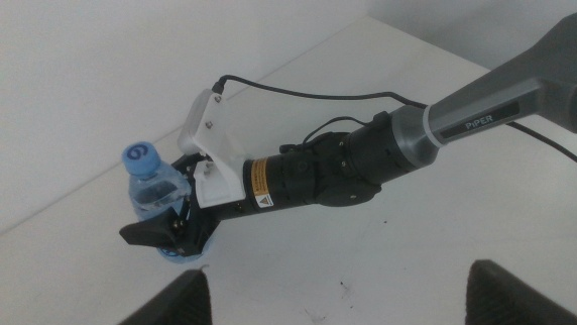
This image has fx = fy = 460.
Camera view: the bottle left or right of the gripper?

left

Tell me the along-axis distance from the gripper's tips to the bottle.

approximately 31.0cm

